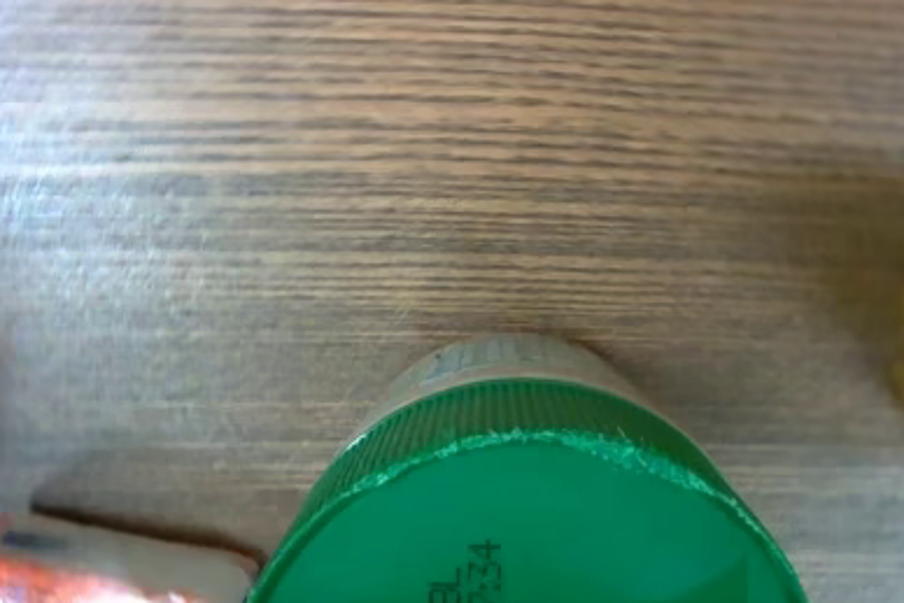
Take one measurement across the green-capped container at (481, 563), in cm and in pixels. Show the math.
Real span ≈ 5.3 cm
Edge pixels: (271, 563), (788, 563)
Span in pixels = 788 - 271 = 517 px
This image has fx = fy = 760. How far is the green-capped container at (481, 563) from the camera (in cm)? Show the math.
Depth = focal length × real span / span in pixels = 760 × 5.3 / 517 = 7.8 cm
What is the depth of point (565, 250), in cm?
15.8
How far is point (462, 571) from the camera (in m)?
0.08
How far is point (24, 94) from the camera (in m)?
0.15
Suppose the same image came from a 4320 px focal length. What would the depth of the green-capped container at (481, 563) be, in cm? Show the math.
Depth = focal length × real span / span in pixels = 4320 × 5.3 / 517 = 44.3 cm
